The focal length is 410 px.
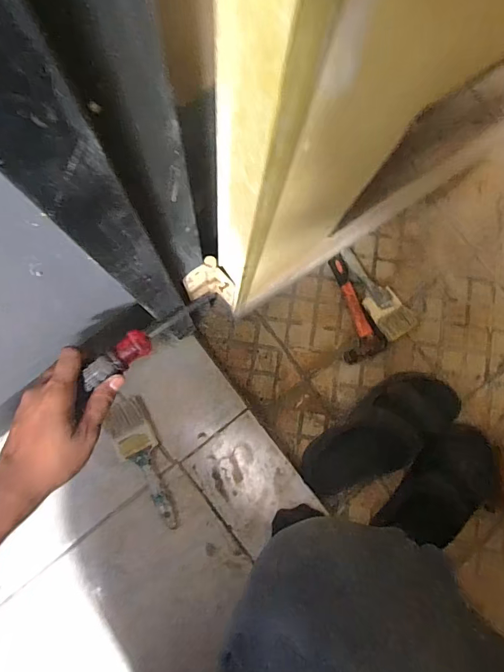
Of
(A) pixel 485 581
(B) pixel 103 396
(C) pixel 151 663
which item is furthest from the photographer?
(A) pixel 485 581

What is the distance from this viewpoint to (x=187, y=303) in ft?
1.522

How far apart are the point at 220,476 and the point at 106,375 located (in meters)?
0.313

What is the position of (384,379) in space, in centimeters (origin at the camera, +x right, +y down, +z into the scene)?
(23.3, 7.6, 71.2)

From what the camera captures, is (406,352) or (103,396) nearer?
(103,396)

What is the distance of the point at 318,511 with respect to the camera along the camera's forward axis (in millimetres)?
651

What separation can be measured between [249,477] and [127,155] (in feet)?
1.865

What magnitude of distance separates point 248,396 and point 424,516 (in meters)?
0.340

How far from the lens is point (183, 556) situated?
64.3 cm

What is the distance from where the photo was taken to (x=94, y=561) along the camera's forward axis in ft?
2.048

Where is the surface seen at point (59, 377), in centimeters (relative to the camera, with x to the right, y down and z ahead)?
(-18.6, 4.0, 39.1)

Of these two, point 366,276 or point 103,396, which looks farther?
point 366,276

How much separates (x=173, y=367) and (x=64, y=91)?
0.563 meters

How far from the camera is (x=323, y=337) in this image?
72.0cm

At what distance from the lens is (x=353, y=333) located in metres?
0.717

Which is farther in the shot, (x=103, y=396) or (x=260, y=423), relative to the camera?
(x=260, y=423)

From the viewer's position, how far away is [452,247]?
751 mm

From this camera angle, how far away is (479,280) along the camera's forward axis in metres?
0.747

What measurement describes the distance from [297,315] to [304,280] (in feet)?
0.206

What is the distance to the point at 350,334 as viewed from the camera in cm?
71.8

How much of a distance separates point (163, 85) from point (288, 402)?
587 millimetres

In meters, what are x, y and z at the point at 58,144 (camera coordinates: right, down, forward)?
(-0.066, -0.065, 0.139)

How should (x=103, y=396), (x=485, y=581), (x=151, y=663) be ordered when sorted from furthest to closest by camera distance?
(x=485, y=581), (x=151, y=663), (x=103, y=396)
